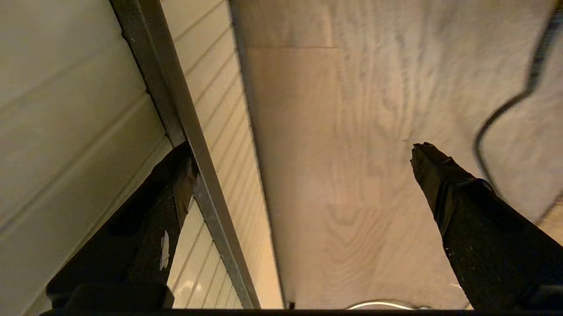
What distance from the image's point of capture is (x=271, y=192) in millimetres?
561

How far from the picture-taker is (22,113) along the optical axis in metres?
0.094

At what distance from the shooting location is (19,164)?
0.313 ft

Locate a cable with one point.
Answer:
[506, 109]

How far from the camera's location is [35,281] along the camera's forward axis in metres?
0.105

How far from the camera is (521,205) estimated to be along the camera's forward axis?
474 mm

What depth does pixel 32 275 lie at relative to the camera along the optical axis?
4.12 inches
